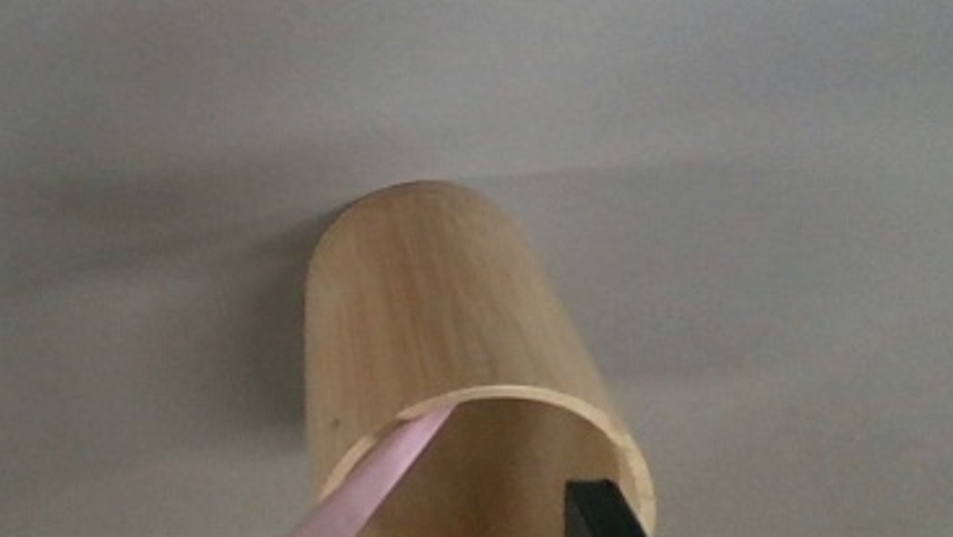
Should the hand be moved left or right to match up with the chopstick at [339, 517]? right
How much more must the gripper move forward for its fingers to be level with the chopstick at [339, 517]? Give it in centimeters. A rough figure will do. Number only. 3
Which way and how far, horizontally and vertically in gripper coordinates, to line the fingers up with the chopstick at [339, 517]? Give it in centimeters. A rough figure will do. right: 1 / down: 2
